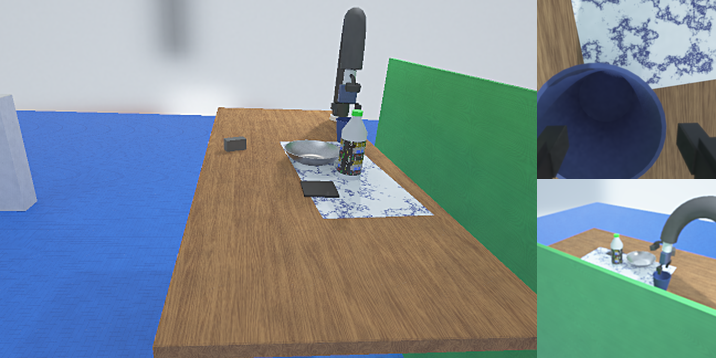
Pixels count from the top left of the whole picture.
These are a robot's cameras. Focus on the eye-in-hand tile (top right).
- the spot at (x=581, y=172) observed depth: 140 millimeters
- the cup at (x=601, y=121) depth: 207 millimeters
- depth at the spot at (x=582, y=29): 186 millimeters
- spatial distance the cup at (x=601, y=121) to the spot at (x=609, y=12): 114 millimeters
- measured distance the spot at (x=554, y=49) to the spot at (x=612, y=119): 96 millimeters
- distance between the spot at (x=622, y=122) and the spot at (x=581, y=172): 71 millimeters
